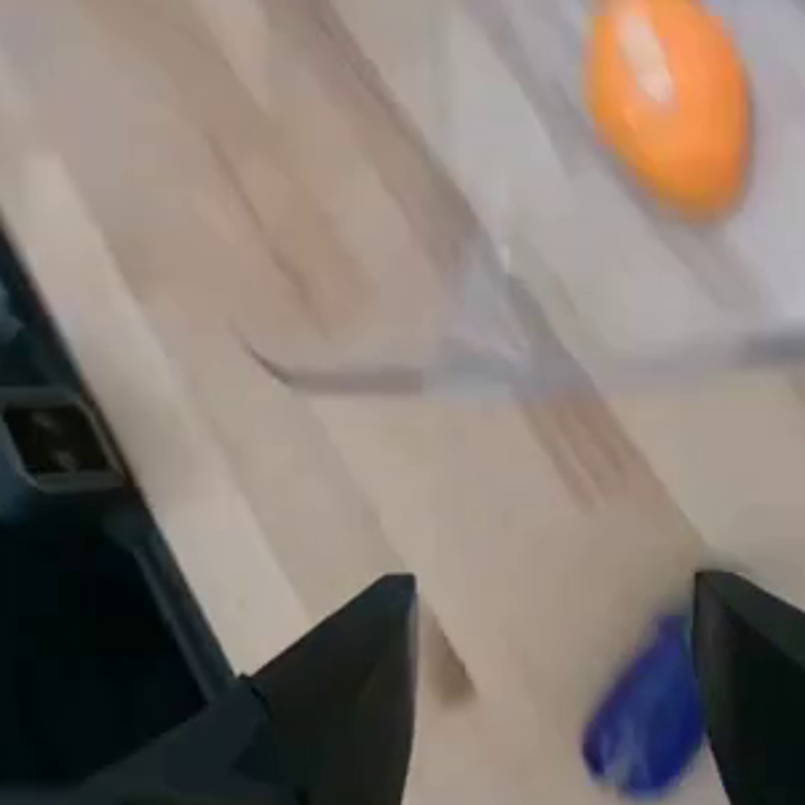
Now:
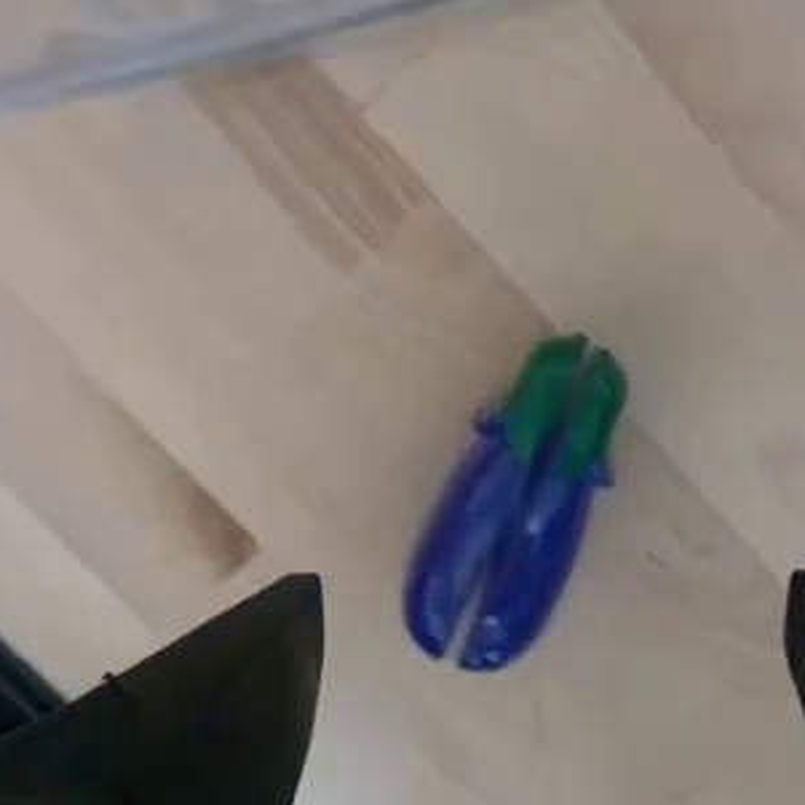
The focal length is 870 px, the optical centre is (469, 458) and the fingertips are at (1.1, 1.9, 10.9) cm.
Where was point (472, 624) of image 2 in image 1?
[628, 768]
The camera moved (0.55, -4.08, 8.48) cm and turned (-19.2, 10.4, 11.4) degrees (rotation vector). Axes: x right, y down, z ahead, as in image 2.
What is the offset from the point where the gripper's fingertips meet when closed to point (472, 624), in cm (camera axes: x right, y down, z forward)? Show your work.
Match in image 1: (628, 768)
Lens distortion: small
Corrected for the turn = (628, 768) rotated by (19.2, -10.4, -11.4) degrees = (490, 443)
Disparity in y = 443 − 624 = -181 px
Pixels from centre = 443 − 458 = -15 px
Depth = (focal length × move down − pixels from centre × move ahead) ÷ disparity = (870 × (-4.08) − (-15) × 8.48) ÷ (-181) = (-3549.6 − (-127.2)) ÷ (-181) = -3422.4 ÷ (-181) = 18.9 cm
Right of the camera = (x − centre x) × depth ÷ focal length = (472 − 469) × 18.9 ÷ 870 = 0.1 cm
Down from the camera = (y − centre y) × depth ÷ focal length = (624 − 458) × 18.9 ÷ 870 = 3.6 cm
Offset = (right, down, depth) − fingertips = (0.1, 3.6, 18.9) − (1.1, 1.9, 10.9) = (-1.0, 1.7, 8.0) cm
Is that point where the fingertips would close? no
